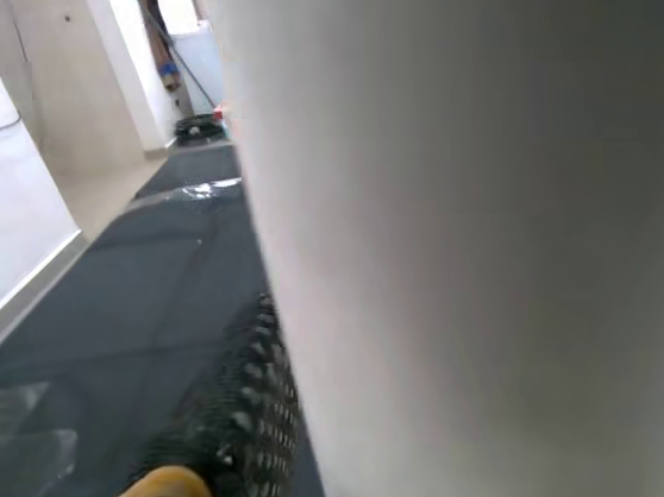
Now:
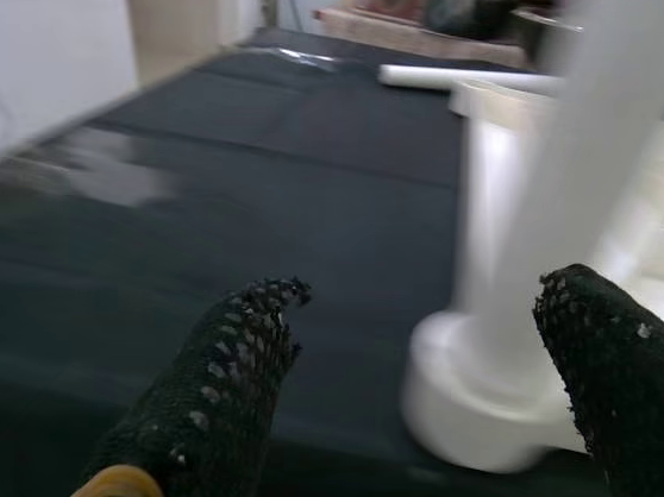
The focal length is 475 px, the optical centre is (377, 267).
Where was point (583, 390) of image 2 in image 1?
on the gripper
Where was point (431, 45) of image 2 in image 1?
hidden
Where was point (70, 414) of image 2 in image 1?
out of view
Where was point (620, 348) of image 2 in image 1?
on the gripper
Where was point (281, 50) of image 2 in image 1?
[181, 190]
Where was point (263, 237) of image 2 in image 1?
out of view
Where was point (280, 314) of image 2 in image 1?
on the gripper
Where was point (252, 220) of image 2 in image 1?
hidden
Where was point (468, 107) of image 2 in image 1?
hidden
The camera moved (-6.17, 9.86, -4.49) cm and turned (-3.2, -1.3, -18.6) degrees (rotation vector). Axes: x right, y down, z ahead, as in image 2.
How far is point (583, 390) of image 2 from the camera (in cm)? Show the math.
In image 1: it moves with the camera, so can't triangulate
Estimated depth ≈ 8.2 cm
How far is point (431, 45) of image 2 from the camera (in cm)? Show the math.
In image 1: hidden, so can't triangulate
Estimated depth ≈ 114.1 cm
